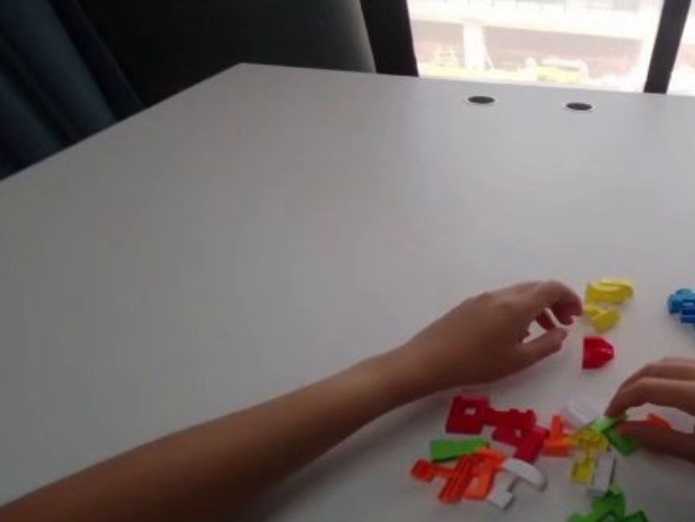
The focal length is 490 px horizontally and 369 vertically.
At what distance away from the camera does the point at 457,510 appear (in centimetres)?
30.7

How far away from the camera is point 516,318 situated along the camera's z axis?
34.5cm

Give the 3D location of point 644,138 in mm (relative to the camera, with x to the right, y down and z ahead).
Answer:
(486, -294, 756)

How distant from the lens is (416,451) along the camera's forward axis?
34.4 cm

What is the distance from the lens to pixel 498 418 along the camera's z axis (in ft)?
1.143

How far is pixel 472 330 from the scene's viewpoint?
340 millimetres

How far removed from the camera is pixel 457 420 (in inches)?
14.40

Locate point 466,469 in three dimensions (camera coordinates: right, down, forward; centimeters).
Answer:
(7.2, 18.4, 32.1)

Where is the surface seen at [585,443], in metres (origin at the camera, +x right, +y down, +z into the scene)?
(0.154, 0.172, 0.309)

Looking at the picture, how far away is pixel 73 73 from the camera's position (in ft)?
5.979

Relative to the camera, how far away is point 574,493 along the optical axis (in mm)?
292

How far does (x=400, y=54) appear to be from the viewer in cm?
160.2
